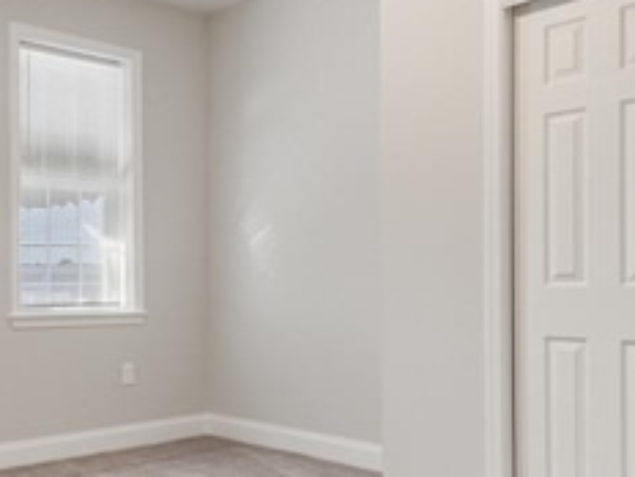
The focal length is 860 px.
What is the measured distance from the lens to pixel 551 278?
3.28 metres

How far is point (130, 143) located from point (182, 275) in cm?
91

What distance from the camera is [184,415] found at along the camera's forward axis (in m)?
5.43

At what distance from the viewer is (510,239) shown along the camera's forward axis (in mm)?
3381

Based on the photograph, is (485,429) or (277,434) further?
(277,434)

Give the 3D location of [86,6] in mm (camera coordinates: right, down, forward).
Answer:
(-1383, -1373, 4963)

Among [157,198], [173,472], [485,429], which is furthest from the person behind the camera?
[157,198]

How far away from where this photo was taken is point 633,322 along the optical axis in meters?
3.08

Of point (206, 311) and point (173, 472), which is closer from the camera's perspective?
point (173, 472)

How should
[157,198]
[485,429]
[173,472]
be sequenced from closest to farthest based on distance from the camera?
[485,429] < [173,472] < [157,198]

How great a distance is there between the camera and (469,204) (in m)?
3.45

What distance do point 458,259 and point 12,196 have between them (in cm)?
244

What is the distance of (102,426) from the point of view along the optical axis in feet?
16.2

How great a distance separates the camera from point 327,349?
493 centimetres

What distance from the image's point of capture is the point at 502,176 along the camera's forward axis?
336 cm

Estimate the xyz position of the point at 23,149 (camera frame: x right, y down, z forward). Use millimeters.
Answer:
(-1661, -502, 4630)

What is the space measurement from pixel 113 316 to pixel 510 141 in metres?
2.66

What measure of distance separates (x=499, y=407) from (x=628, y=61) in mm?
1290

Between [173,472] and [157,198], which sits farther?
[157,198]

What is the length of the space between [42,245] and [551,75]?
9.39 feet

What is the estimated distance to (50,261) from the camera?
479 centimetres

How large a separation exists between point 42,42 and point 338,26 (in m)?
1.67

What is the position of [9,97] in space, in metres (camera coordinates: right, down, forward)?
(-1.69, -0.78, 4.51)
